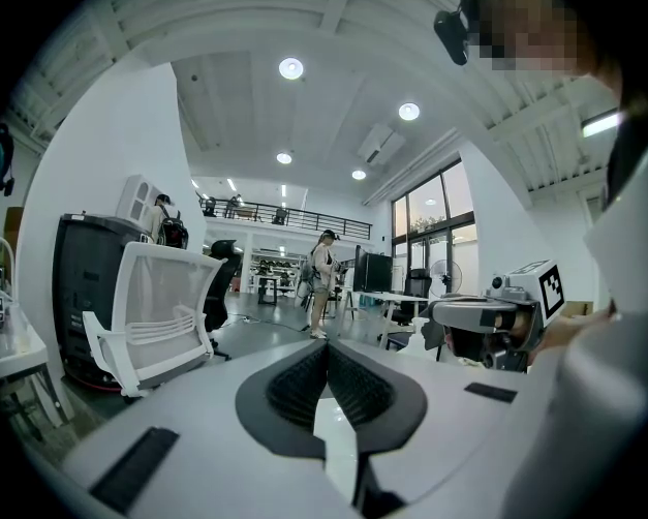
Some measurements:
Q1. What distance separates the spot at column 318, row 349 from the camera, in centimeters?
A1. 9 centimeters

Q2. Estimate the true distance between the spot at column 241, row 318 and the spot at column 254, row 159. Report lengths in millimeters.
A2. 5508 millimeters

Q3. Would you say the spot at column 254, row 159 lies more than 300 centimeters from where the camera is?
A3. yes

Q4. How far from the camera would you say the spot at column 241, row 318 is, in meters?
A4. 2.45 meters

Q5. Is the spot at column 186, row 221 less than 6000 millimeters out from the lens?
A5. yes

